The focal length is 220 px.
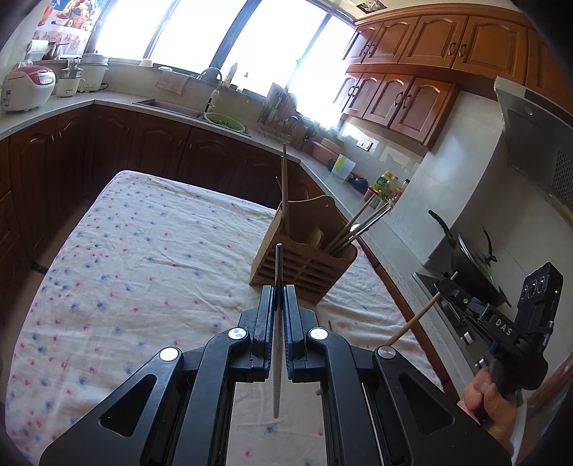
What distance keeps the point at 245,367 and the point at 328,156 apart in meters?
1.778

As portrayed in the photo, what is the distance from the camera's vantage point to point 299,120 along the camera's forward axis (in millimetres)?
1547

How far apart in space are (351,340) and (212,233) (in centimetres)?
35.6

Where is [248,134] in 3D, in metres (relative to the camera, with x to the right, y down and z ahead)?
(-0.181, -0.671, 1.356)

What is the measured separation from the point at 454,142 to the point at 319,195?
759 millimetres

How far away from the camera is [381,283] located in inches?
24.12

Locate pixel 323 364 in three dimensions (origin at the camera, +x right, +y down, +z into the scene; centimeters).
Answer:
(1.6, 4.3, 6.4)

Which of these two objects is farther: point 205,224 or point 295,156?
point 295,156

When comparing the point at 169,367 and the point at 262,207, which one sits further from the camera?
the point at 262,207

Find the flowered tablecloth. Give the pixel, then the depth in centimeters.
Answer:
(136, 272), 28.6 centimeters

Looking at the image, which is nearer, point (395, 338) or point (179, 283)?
point (395, 338)

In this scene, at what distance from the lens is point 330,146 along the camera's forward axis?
173.2 cm

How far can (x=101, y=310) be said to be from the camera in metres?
0.208

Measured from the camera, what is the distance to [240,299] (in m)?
0.347

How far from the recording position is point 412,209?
0.917 metres

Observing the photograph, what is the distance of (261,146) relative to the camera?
1.278 meters

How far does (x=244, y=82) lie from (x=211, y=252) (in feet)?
5.619

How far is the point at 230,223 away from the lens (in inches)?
20.13

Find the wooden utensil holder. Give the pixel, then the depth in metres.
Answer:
(304, 265), 0.364 metres
